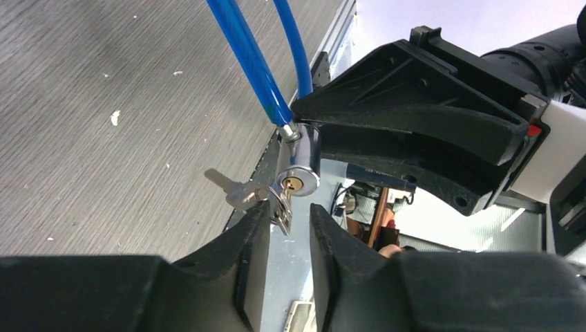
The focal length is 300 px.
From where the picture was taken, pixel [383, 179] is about eight hundred fifty-seven millimetres away.
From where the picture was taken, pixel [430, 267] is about thirty-three millimetres away.
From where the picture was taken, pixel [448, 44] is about one hundred eighty-one millimetres away.
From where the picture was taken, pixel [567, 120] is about one hundred forty-three millimetres away.
